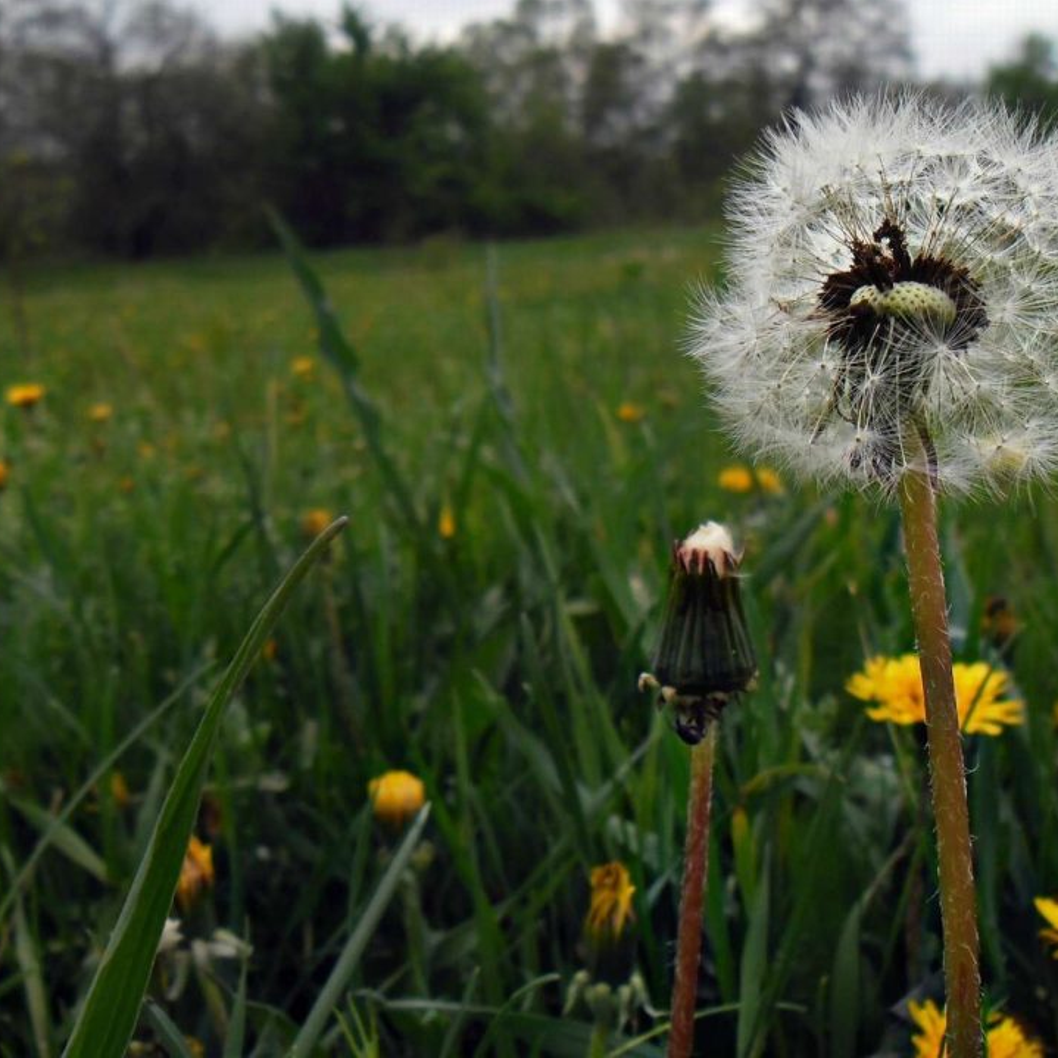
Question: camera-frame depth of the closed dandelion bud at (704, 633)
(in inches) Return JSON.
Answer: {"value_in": 7.4}

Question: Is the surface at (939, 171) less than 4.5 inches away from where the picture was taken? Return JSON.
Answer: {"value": false}

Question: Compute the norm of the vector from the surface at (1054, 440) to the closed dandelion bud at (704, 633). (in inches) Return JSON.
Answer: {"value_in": 1.7}

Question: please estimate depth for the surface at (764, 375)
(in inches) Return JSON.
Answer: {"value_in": 7.5}

